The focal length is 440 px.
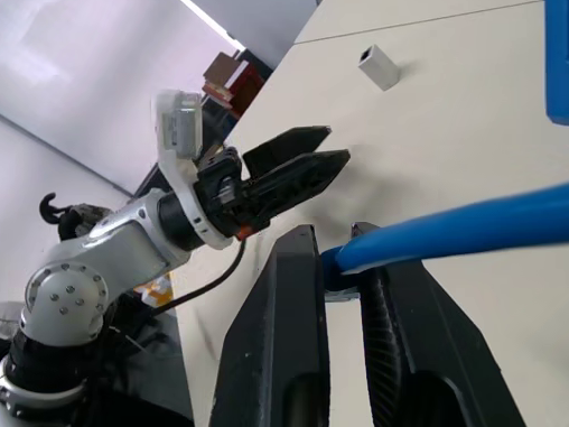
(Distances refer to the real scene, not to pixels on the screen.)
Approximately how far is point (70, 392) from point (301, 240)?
31.2 cm

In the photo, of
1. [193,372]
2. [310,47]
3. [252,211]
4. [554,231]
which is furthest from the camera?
[310,47]

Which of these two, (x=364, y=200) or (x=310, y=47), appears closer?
(x=364, y=200)

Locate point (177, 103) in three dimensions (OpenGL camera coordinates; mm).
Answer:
(-69, 71, -282)

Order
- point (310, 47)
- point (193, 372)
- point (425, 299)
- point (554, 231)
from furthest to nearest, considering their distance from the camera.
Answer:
point (310, 47) > point (193, 372) > point (425, 299) > point (554, 231)

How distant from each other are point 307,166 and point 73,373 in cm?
22.6

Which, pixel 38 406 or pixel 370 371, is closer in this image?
pixel 370 371

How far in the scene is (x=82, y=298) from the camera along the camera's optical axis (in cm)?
30.3

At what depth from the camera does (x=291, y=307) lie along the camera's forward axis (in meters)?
0.07

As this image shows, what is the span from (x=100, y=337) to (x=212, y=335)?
0.326 feet

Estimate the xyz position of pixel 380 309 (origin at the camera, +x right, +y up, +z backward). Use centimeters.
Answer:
(1.5, -1.5, -7.1)

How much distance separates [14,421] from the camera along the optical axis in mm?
305

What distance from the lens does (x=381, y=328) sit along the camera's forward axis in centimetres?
7.0

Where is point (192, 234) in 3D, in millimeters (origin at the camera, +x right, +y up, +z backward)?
(-66, -15, -318)

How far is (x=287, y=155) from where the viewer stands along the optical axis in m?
0.35

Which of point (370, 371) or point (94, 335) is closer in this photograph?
point (370, 371)

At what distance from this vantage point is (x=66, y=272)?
29.5 cm

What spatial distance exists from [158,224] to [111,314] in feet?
0.28

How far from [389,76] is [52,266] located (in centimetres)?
30.1

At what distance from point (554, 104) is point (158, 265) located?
262 mm

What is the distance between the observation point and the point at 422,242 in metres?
0.06

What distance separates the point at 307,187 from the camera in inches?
10.66

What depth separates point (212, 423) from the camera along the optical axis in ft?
0.19
